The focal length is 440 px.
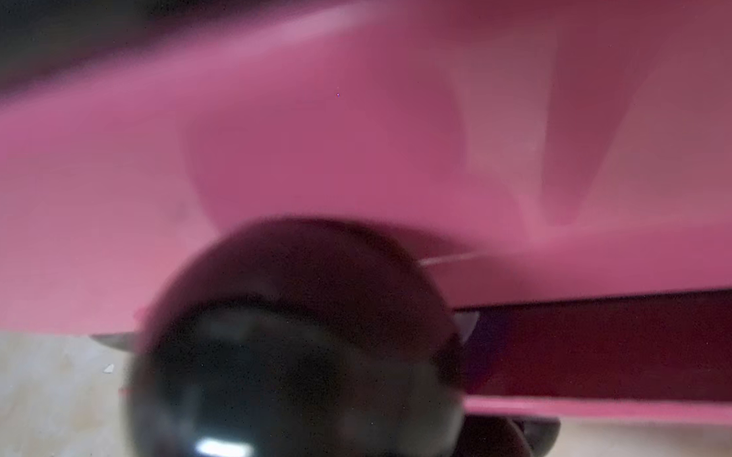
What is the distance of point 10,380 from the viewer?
0.33m

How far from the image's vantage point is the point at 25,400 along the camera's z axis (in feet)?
1.03

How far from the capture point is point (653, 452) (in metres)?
0.14

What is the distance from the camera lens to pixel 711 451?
0.13m

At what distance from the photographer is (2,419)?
0.32 m

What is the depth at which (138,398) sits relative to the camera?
5.1 cm

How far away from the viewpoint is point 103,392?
28.8cm
